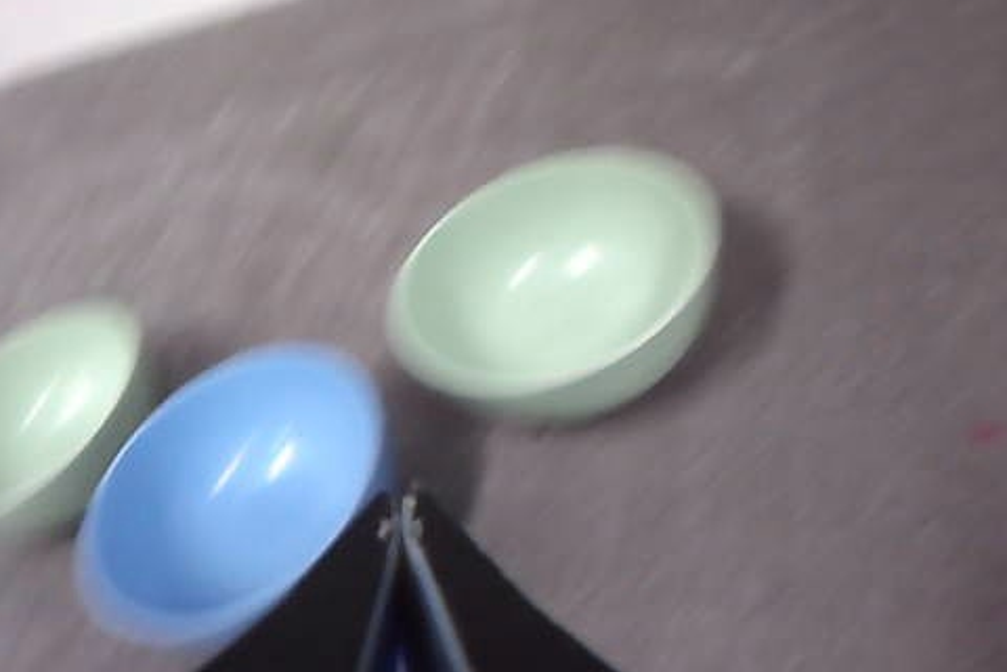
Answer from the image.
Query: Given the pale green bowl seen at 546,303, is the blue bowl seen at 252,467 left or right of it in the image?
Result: left
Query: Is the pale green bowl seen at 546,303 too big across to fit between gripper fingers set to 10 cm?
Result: yes
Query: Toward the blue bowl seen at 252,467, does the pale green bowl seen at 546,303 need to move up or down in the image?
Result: down
